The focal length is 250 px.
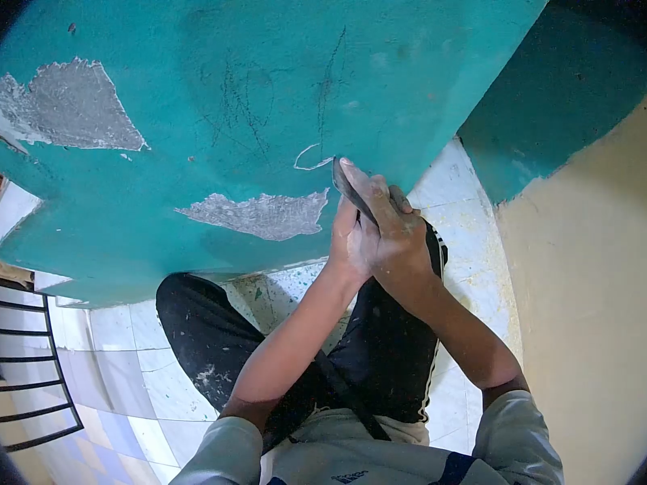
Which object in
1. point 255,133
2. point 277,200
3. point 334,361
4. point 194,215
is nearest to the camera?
point 255,133

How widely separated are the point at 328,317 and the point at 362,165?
0.189 m

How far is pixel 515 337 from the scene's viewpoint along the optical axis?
75.4 centimetres

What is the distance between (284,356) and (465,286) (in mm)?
776

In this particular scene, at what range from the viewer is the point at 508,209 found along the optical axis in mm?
782

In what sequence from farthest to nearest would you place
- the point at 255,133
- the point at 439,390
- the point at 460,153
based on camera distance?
the point at 460,153 > the point at 439,390 > the point at 255,133

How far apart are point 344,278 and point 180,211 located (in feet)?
0.672

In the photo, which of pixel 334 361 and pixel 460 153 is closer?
pixel 334 361

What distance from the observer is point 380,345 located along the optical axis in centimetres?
40.3

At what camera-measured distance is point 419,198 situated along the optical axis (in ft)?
2.938

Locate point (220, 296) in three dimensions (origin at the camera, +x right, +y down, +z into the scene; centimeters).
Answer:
(-23.6, 12.3, 52.5)

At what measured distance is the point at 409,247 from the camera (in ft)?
0.730

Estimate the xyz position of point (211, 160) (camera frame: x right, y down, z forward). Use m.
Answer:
(-0.090, -0.066, 0.179)

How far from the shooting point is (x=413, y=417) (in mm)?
366

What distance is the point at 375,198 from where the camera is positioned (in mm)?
207

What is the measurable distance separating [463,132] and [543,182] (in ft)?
1.544

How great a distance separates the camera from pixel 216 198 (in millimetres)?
246

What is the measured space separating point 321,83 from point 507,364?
42.2 cm

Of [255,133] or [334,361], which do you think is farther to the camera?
[334,361]

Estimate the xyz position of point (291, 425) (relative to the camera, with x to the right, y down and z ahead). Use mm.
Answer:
(-60, 336, 363)

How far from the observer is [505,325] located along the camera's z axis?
0.764m

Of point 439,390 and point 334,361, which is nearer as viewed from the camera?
point 334,361

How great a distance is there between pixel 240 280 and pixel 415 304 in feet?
2.172
